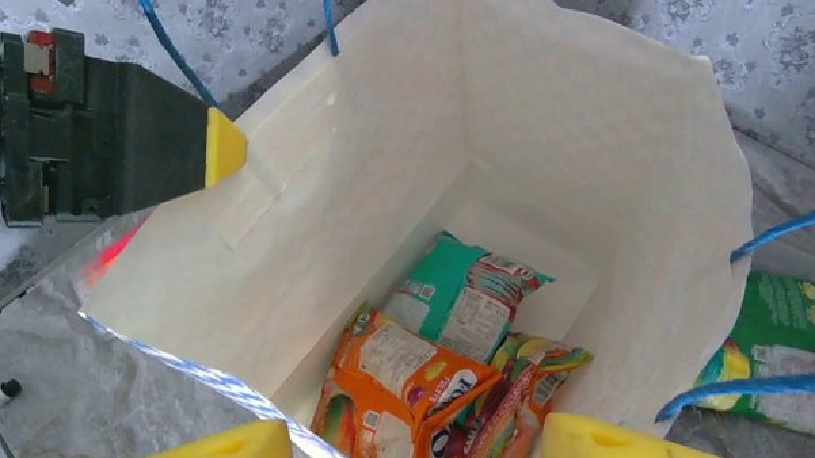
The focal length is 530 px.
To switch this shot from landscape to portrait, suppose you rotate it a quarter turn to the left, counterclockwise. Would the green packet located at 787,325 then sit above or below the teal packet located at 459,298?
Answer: above
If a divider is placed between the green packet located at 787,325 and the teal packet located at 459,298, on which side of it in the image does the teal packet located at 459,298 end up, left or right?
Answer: left
